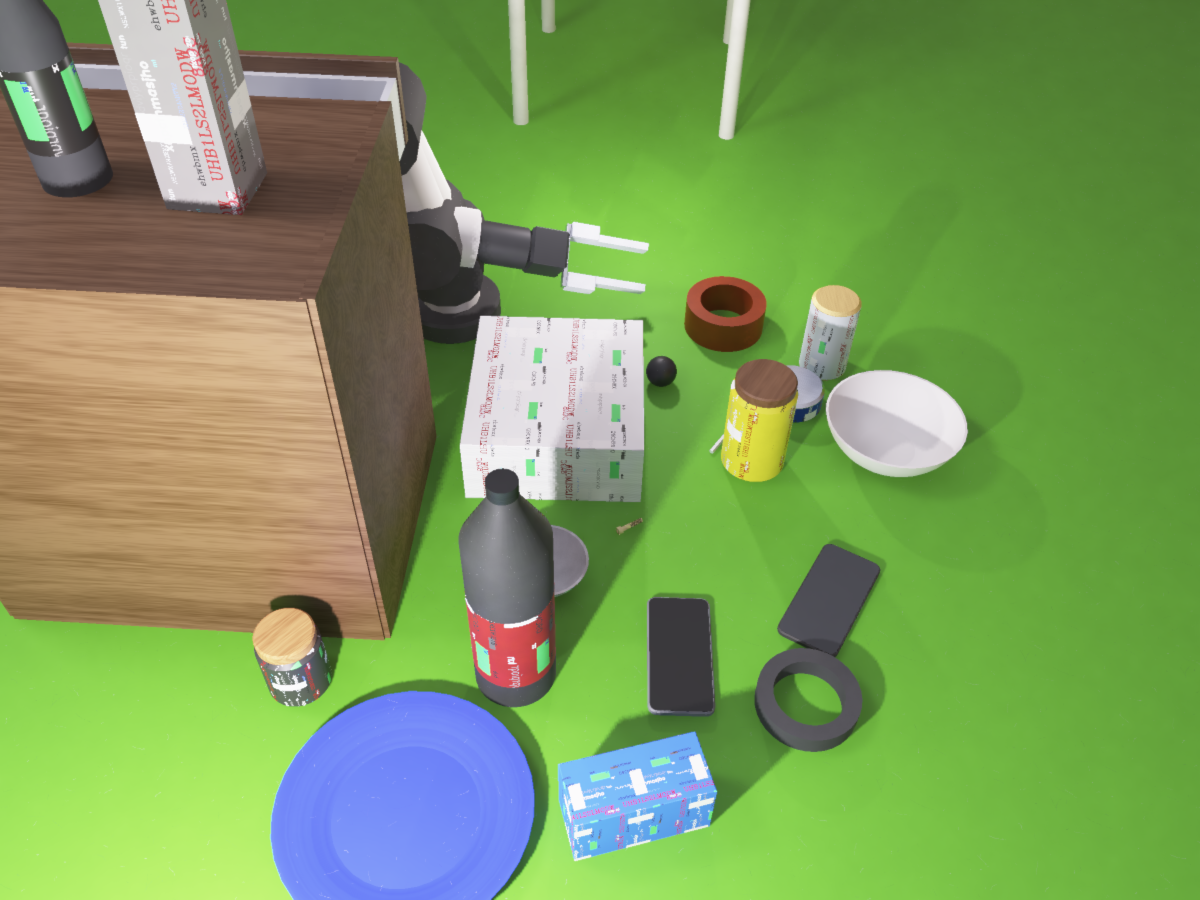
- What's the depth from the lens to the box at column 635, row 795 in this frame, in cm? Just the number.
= 97.1
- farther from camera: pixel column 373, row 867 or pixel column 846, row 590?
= pixel column 846, row 590
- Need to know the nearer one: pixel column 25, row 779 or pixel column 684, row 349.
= pixel column 25, row 779
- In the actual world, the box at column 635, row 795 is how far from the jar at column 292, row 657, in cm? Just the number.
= 36.5
